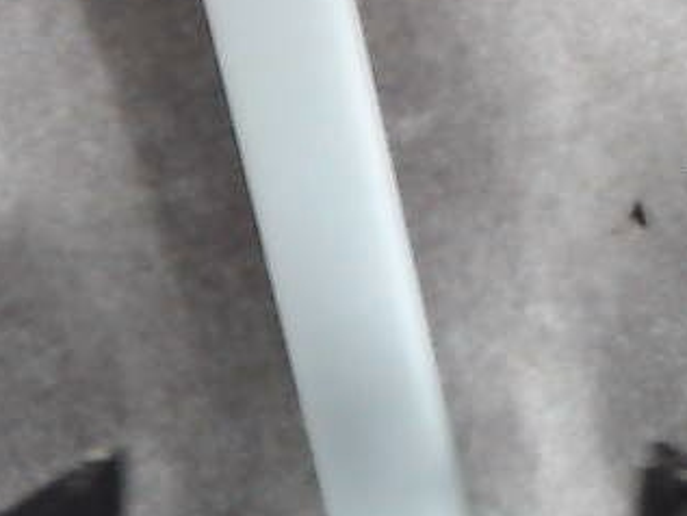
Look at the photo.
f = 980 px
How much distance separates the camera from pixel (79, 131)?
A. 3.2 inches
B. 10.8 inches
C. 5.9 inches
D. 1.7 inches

C. 5.9 inches

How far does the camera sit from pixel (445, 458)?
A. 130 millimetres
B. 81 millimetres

A. 130 millimetres

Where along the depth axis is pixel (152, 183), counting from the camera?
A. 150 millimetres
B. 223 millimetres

A. 150 millimetres

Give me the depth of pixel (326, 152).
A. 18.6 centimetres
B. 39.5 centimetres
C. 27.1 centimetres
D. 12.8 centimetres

D. 12.8 centimetres

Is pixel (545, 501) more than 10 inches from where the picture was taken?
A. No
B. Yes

A. No

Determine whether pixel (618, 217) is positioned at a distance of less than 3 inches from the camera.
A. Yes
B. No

B. No

